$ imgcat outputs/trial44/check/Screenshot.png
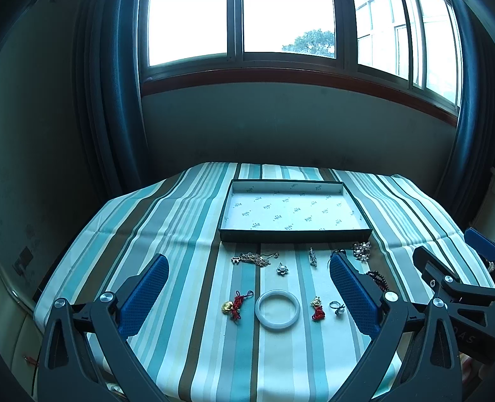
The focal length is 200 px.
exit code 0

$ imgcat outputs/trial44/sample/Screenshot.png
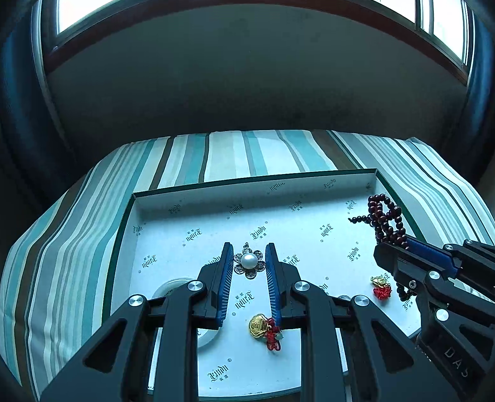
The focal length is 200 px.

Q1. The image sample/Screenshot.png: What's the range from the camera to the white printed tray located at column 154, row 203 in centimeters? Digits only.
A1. 22.1

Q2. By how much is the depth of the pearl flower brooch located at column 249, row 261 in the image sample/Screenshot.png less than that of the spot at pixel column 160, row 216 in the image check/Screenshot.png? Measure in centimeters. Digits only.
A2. 35.0

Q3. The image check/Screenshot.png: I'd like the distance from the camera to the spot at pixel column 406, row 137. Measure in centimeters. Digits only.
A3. 79.9

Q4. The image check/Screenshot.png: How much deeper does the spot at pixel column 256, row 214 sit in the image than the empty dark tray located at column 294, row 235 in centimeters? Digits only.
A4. 9.8

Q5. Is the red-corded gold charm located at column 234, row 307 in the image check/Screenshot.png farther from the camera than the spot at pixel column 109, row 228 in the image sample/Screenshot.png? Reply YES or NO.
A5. YES

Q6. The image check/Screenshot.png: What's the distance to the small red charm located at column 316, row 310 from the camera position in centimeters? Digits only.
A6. 25.3

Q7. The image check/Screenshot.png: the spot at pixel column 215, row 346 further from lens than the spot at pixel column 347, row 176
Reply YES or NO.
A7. NO

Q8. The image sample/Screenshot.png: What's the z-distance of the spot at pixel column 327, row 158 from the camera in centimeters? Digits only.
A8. 32.8

